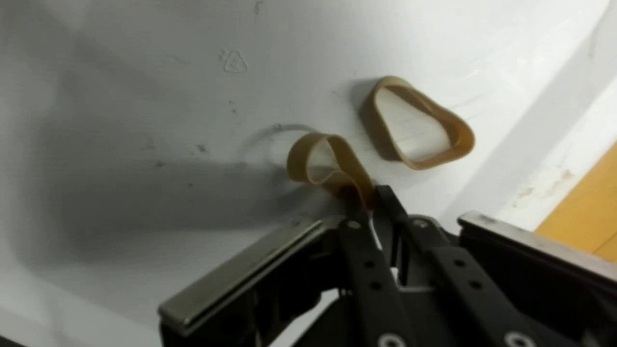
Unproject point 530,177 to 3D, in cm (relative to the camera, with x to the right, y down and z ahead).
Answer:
(11.0, 0.2, 17.4)

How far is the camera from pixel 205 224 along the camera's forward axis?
0.179 metres

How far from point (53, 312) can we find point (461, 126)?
0.230m

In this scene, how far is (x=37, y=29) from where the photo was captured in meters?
0.148

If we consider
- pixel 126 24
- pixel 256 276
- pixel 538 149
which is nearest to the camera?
pixel 256 276

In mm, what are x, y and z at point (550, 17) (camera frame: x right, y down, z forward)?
(104, -67, 151)

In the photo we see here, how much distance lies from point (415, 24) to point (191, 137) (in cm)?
11.2

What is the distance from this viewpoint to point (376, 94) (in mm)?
153

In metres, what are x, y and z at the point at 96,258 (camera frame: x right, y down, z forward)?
(-0.109, 0.044, 0.182)

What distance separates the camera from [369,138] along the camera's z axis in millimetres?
167

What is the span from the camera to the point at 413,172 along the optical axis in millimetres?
172

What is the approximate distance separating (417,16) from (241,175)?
106mm

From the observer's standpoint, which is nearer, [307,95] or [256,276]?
[256,276]

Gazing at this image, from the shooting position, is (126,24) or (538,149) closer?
(126,24)

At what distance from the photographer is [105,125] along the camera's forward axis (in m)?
0.162

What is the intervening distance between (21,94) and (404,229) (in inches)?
6.79

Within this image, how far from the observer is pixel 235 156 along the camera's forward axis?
6.62 inches

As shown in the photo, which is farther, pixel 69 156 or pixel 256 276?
pixel 69 156

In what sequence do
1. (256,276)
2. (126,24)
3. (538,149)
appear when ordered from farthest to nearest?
(538,149), (126,24), (256,276)

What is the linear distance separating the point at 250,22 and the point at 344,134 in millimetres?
64

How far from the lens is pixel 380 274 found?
0.092 m

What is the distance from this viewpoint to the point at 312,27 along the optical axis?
0.152 m

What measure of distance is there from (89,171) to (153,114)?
1.69 inches
